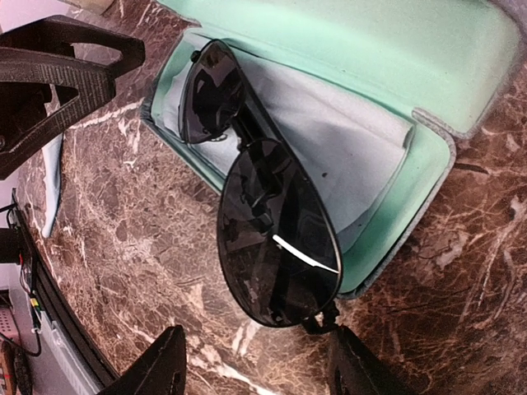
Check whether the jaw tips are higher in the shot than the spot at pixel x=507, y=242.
No.
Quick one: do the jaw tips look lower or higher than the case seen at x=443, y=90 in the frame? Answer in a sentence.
The jaw tips are lower in the frame.
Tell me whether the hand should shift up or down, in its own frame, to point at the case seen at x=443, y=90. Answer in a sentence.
In the gripper's own frame, the vertical direction toward the case seen at x=443, y=90 is up.
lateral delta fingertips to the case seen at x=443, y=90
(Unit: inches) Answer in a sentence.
Laterally, the case seen at x=443, y=90 lies away from the gripper tips by 2.2 inches to the right.
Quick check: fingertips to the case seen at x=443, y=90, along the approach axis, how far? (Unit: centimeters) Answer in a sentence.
Measured along the approach axis, the fingertips are short of the case seen at x=443, y=90 by 1.3 centimeters.
